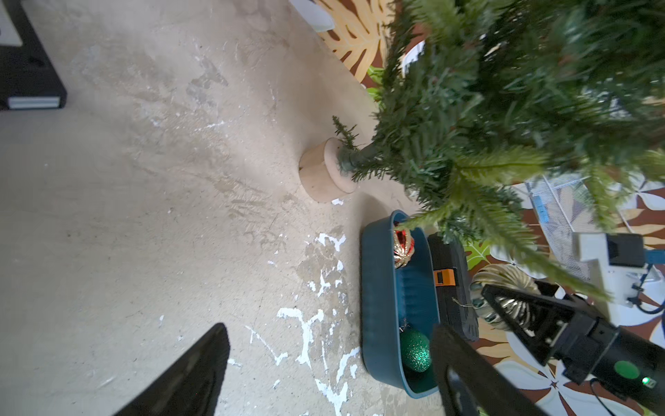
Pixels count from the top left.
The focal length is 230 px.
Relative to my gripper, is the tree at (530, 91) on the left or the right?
Pretty sure it's right.
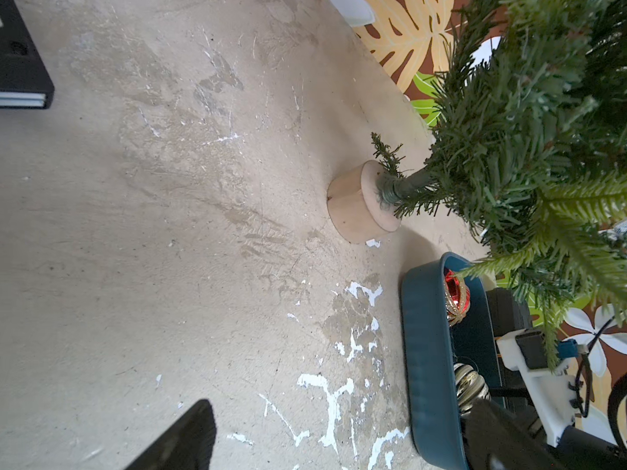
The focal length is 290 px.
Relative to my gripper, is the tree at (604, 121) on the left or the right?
Pretty sure it's right.
